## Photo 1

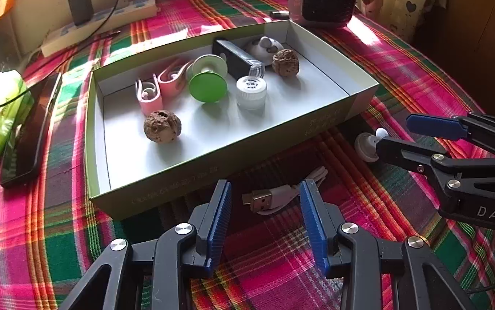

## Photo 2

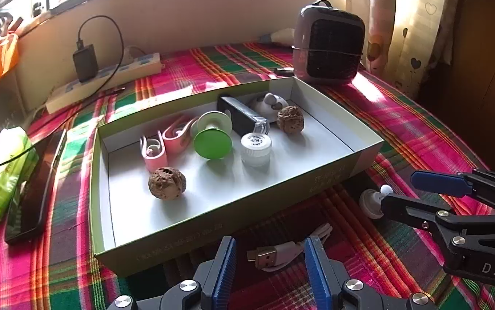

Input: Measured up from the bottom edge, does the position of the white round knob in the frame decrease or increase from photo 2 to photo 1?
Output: Increase
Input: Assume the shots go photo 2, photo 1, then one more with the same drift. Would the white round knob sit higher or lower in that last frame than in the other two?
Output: Higher
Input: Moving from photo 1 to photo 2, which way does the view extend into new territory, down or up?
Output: Up
